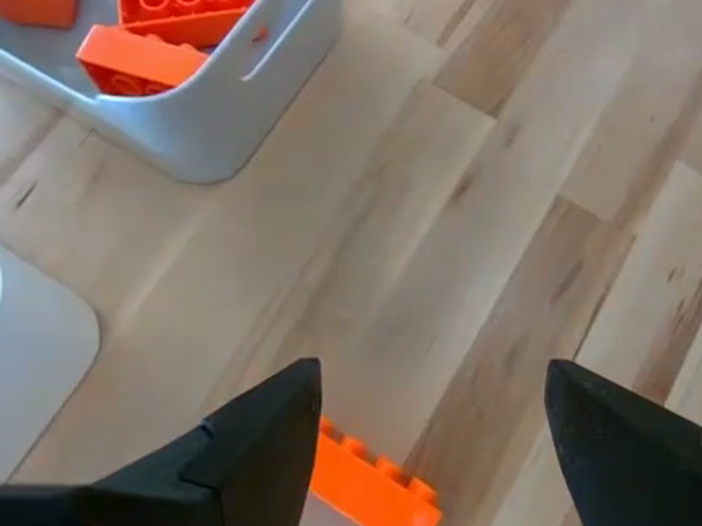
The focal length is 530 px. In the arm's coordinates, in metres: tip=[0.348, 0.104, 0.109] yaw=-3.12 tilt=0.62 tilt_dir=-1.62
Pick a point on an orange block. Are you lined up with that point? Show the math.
Orange block: at (373, 492)
Where the gripper would land if lowered vertically: (406, 416)
Error right in the image ≈ -0.014 m
Error up in the image ≈ -0.028 m
Image right, in the arm's axes = (cos(yaw), sin(yaw)) = (cos(-3.12), sin(-3.12)) = (-1.000, -0.022)
Image up, in the arm's axes = (-sin(yaw), cos(yaw)) = (0.022, -1.000)
Move = error right × image right + error up × image up = -0.014 × (-1.000, -0.022) + (-0.028) × (0.022, -1.000) = (0.013, 0.028) m
Goal = tip + move = (0.348, 0.104) + (0.013, 0.028) = (0.361, 0.132) m
Length of the move = √(0.013² + 0.028²) = 0.031 m
Lined up (within 0.02 m)? 0.031 ≥ 0.02, so no
